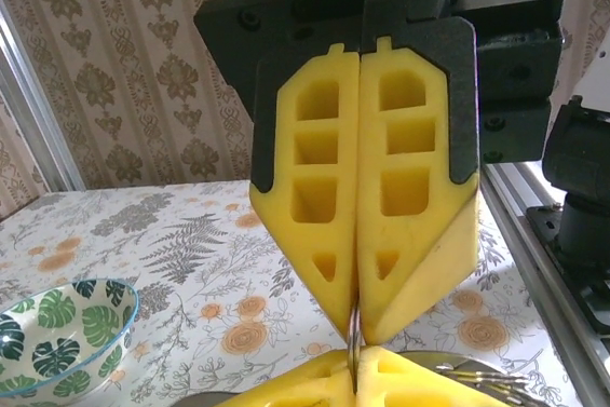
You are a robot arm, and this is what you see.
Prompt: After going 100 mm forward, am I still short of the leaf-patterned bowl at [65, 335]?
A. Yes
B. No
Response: A

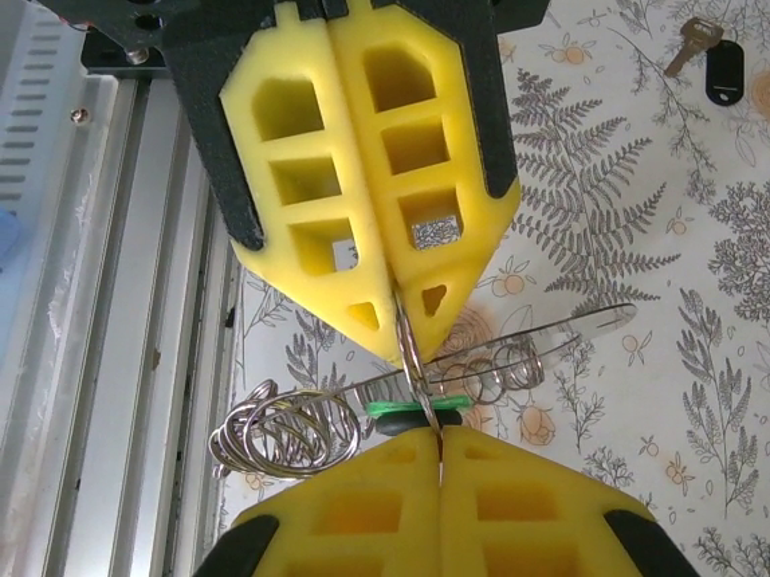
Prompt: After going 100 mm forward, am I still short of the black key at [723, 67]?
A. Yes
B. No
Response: A

